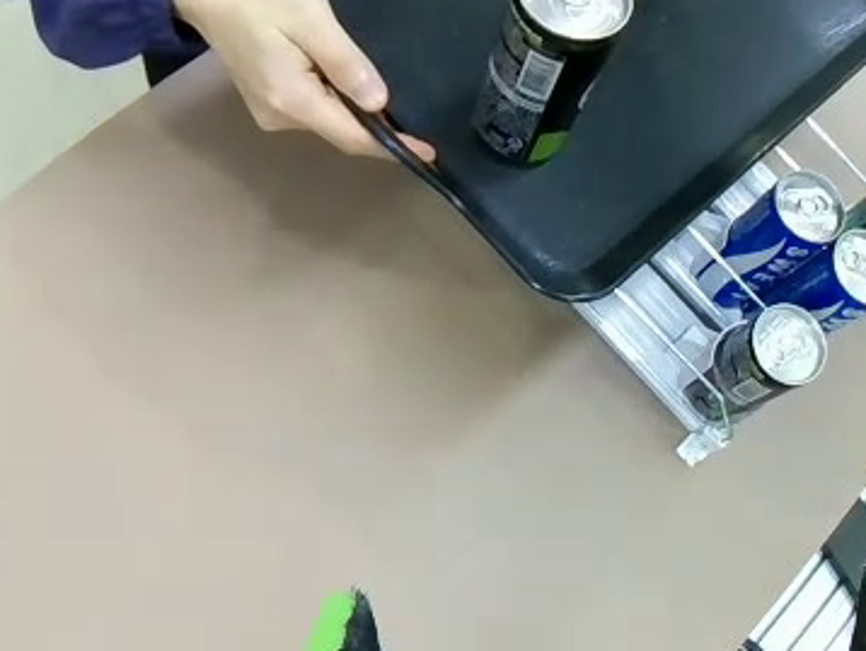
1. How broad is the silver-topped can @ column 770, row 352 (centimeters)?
about 5.0 centimeters
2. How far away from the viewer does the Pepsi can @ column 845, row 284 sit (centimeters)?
about 52.9 centimeters
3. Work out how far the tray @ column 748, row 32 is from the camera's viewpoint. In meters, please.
about 0.584 meters
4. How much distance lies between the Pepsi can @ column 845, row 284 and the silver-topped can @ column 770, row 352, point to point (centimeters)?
about 6.7 centimeters
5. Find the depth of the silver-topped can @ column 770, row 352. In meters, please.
about 0.522 meters
